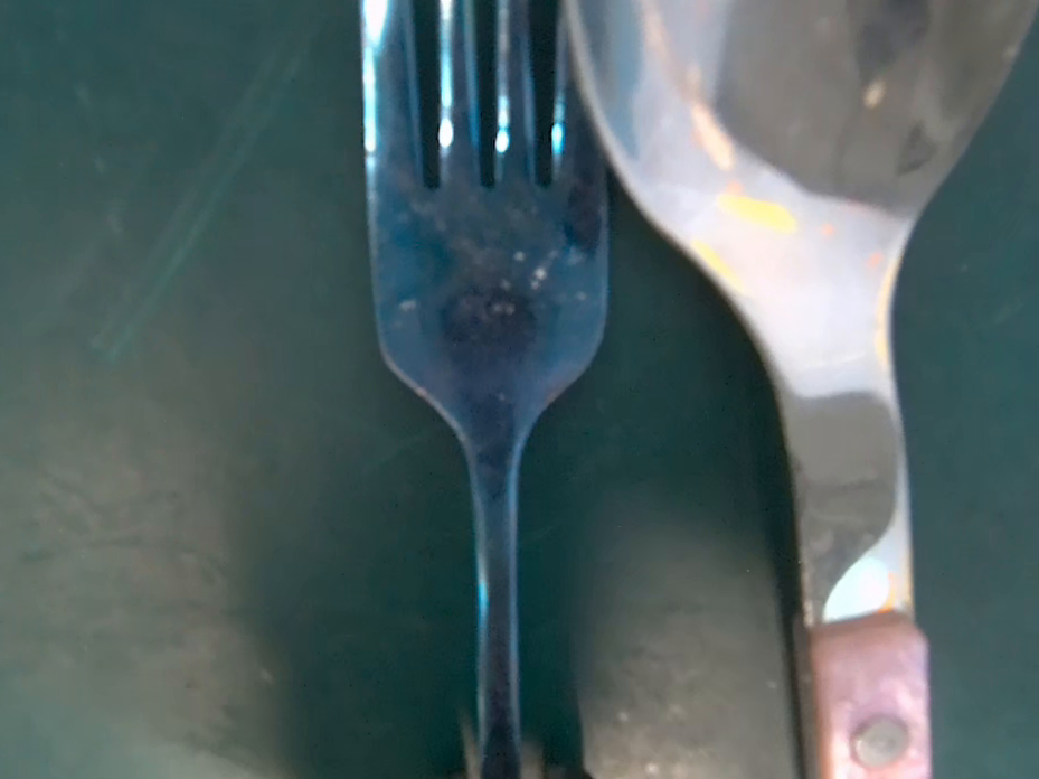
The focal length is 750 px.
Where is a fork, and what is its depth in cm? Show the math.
Pixel: (482, 206)
Opposite edges: (375, 305), (605, 292)
Size in pixels = sqrt((605 - 375)^2 + (305 - 292)^2) = 230 px
Actual size ≈ 2.4 cm
Distance = focal length * actual size / size in pixels = 750 * 2.4 / 230 = 7.8 cm
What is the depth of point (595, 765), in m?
0.095
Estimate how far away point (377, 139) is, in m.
0.076
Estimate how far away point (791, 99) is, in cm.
7.0
